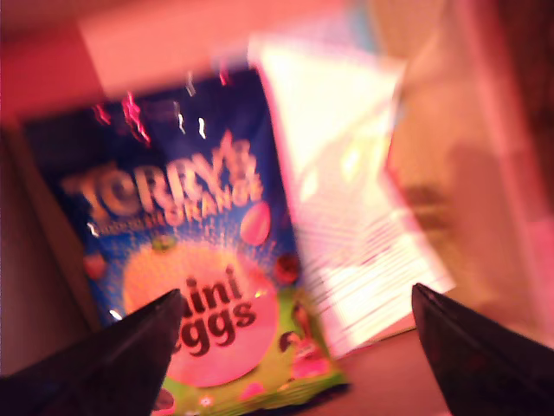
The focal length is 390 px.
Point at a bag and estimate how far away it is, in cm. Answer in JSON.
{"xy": [164, 179], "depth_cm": 15.6}
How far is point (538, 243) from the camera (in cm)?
17.6
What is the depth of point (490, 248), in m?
0.18
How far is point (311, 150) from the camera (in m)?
0.17
